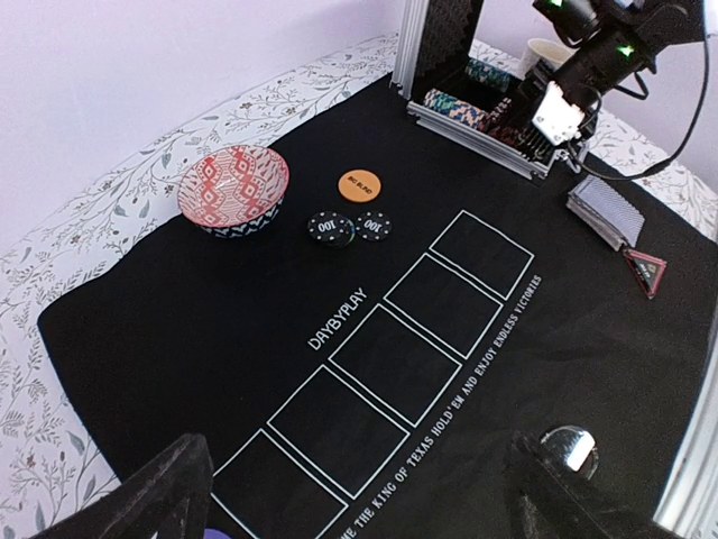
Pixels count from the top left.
What's the range from the camera to the surface at x=134, y=164? [mm] Just the number. Answer: 467
From where this photo was taken, how far away is the surface at x=98, y=312? [mm] Just the number. Answer: 336
Let me know whether the surface at x=646, y=272 is farther from the camera than 200 mm. Reply YES or NO. Answer: YES
Give the depth of the surface at x=95, y=513 relative to the camera. [mm] Just the number. Answer: 51
Please give distance of the surface at x=646, y=272 from the surface at x=423, y=270. [mm] Just the number. Answer: 282
Say the depth of the surface at x=530, y=80. [mm] Just the number. Answer: 361
camera to the surface at x=423, y=270 distance pls
[mm] Just the number. Answer: 374
